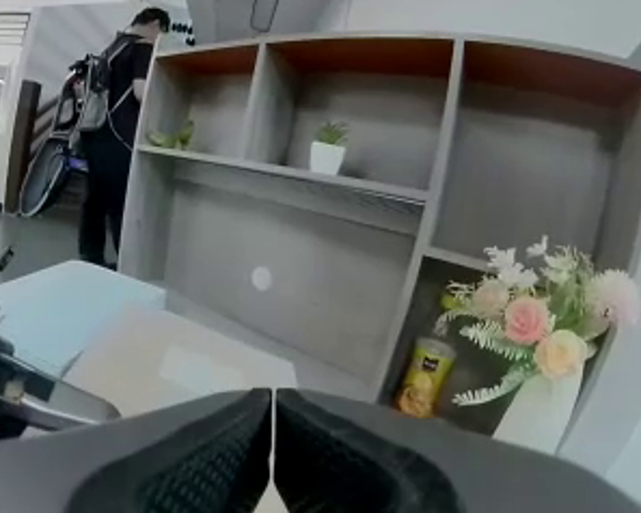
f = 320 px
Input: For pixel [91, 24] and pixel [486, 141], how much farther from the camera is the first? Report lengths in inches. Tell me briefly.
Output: 90.3 inches more distance.
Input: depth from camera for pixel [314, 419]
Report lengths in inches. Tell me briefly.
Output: 3.6 inches from the camera.
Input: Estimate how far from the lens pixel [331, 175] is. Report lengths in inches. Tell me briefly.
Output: 17.7 inches from the camera.
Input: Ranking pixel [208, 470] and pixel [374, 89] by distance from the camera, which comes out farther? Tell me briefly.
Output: I think pixel [374, 89].
